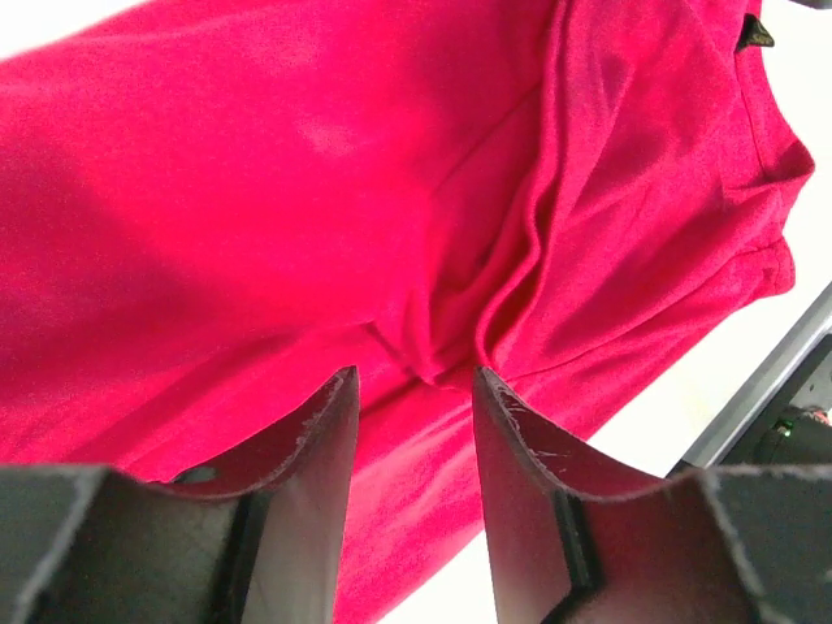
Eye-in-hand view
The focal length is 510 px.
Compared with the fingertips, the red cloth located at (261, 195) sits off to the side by 4.1 cm to the left.
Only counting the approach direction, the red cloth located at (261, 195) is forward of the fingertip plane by 3.0 cm.
